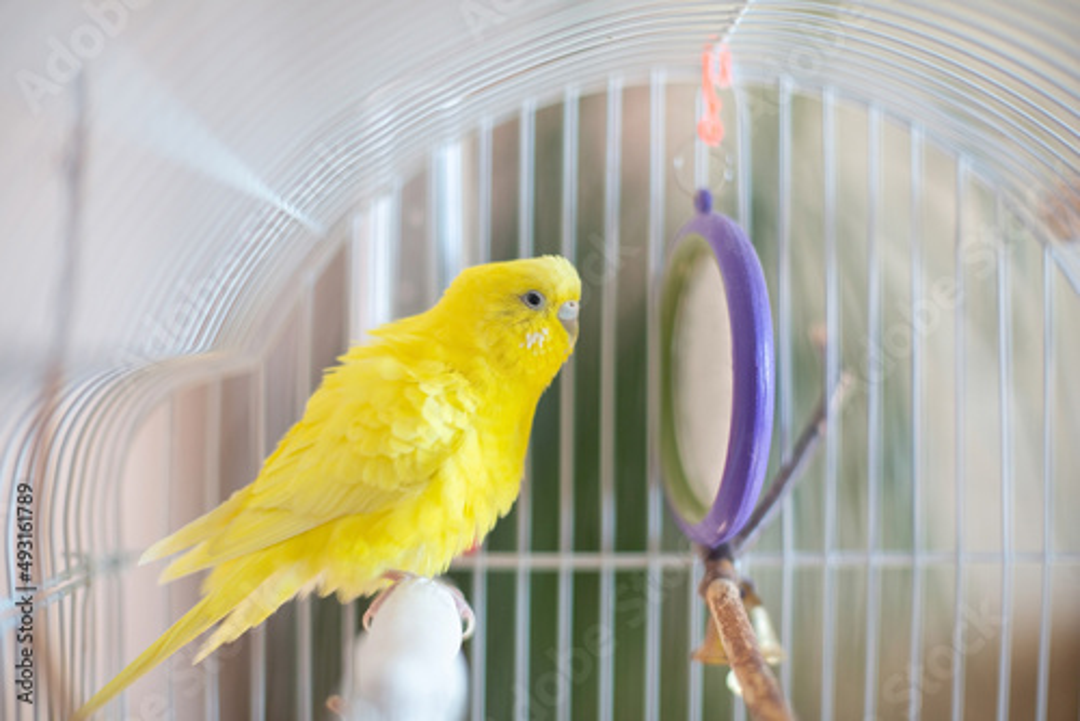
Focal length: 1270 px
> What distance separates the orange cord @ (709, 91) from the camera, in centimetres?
around 35.4 centimetres
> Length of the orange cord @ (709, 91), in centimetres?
around 2.8 centimetres
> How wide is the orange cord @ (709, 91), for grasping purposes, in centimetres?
around 0.7 centimetres
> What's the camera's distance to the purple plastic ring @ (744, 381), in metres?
around 0.314 metres
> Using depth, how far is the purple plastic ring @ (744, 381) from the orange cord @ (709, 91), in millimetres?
around 89 millimetres
